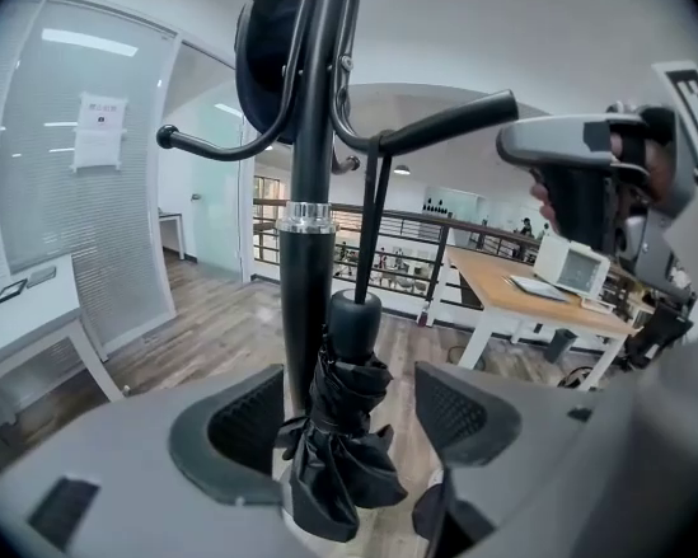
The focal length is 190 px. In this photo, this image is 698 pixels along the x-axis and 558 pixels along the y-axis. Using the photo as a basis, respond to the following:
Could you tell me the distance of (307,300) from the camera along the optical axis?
166 millimetres

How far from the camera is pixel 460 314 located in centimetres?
176.5

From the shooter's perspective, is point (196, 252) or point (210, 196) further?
point (196, 252)

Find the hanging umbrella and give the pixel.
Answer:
[340,463]

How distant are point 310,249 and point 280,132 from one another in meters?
0.099

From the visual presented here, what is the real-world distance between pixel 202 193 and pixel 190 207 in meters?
0.394

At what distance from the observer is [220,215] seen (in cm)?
193.2

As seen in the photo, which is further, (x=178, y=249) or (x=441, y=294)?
(x=178, y=249)

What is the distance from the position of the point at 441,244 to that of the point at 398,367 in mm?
1157

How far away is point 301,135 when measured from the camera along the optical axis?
12.0 centimetres

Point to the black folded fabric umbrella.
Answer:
[340, 437]

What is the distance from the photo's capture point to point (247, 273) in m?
2.196

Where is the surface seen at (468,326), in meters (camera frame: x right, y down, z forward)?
(1.157, 0.467, 1.668)

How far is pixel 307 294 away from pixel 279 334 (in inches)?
57.50

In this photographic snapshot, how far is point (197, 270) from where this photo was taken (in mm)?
2311

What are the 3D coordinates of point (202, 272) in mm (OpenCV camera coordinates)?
(-2001, -69, 2255)

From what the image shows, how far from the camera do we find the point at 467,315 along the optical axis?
1.745 meters

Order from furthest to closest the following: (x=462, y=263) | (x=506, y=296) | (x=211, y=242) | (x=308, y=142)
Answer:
(x=211, y=242) > (x=462, y=263) > (x=506, y=296) > (x=308, y=142)

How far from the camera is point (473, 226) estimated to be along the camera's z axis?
4.979ft
